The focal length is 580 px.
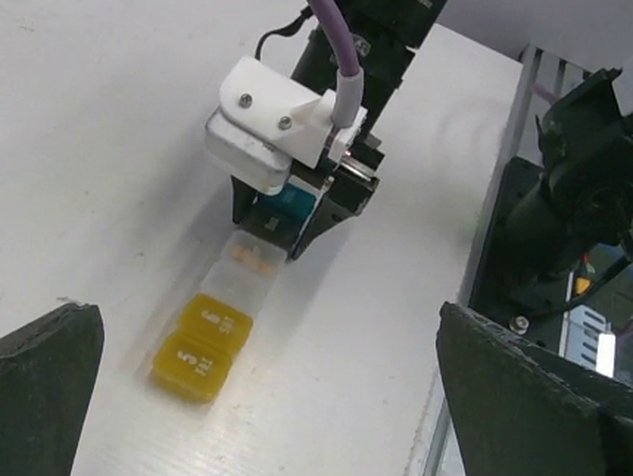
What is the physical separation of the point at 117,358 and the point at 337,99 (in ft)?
0.672

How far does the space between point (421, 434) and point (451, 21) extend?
19.93 inches

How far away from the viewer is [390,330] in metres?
0.405

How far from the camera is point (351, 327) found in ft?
1.302

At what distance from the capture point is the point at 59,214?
37.9 centimetres

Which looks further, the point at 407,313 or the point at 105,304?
the point at 407,313

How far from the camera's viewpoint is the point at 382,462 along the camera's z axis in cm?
35.0

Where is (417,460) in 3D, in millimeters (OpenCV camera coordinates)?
(62, 137, 359)

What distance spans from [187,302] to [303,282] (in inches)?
3.29

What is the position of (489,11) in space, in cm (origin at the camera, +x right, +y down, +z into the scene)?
(19.5, -25.8, 67.6)

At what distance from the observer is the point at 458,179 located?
51.4cm

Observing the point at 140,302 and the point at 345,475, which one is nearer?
the point at 345,475

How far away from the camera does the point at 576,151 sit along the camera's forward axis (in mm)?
385

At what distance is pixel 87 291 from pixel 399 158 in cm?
28.4

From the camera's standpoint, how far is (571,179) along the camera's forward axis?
1.264 feet

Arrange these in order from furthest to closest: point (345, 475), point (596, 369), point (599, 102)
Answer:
point (596, 369) → point (599, 102) → point (345, 475)

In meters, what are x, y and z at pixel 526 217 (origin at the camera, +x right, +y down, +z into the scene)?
(0.157, -0.015, 0.448)

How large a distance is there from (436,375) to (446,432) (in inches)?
1.51

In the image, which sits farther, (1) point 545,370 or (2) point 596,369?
(2) point 596,369

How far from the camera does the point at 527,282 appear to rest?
456 millimetres

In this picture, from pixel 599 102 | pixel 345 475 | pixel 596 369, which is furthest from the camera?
pixel 596 369

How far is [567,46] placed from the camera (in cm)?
67.6

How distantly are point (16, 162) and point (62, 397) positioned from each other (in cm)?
32.8
